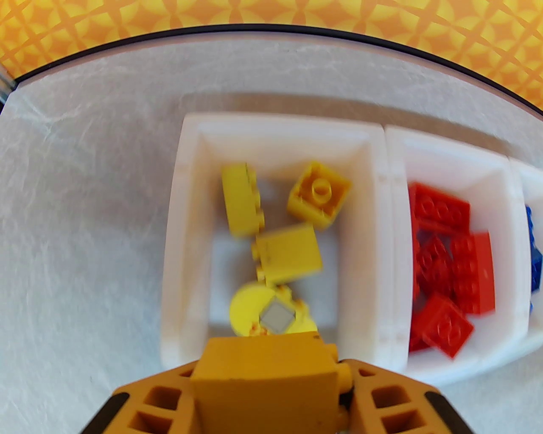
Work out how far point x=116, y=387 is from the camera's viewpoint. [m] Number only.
0.192
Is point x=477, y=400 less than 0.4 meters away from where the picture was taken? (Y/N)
Y
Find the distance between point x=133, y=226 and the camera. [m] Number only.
0.220
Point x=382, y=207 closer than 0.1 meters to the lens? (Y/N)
N
